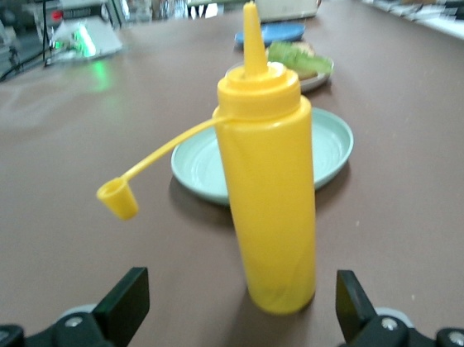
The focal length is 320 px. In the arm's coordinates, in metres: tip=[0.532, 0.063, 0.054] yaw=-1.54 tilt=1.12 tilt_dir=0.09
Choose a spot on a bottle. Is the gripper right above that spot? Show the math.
Bottle: pixel (265, 145)
Spot straight below the gripper: (260, 334)
Error right in the image ≈ 0.019 m
Error up in the image ≈ 0.012 m
Image right, in the arm's axes = (cos(yaw), sin(yaw)) = (cos(-1.54), sin(-1.54)) = (0.031, -1.000)
Image up, in the arm's axes = (-sin(yaw), cos(yaw)) = (1.000, 0.031)
Move = error right × image right + error up × image up = 0.019 × (0.031, -1.000) + 0.012 × (1.000, 0.031) = (0.013, -0.019) m
Target = tip + move = (0.532, 0.063) + (0.013, -0.019) = (0.545, 0.044) m
Distance to move = √(0.013² + (-0.019)²) = 0.023 m
Lined up (within 0.02 m)? 0.023 ≥ 0.02, so no
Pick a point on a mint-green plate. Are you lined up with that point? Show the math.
Mint-green plate: pixel (195, 159)
Spot straight below the gripper: (260, 334)
Error right in the image ≈ -0.074 m
Error up in the image ≈ 0.202 m
Image right, in the arm's axes = (cos(yaw), sin(yaw)) = (cos(-1.54), sin(-1.54)) = (0.031, -1.000)
Image up, in the arm's axes = (-sin(yaw), cos(yaw)) = (1.000, 0.031)
Move = error right × image right + error up × image up = -0.074 × (0.031, -1.000) + 0.202 × (1.000, 0.031) = (0.200, 0.080) m
Target = tip + move = (0.532, 0.063) + (0.200, 0.080) = (0.732, 0.143) m
Distance to move = √(0.200² + 0.080²) = 0.215 m
Lined up (within 0.02 m)? 0.215 ≥ 0.02, so no
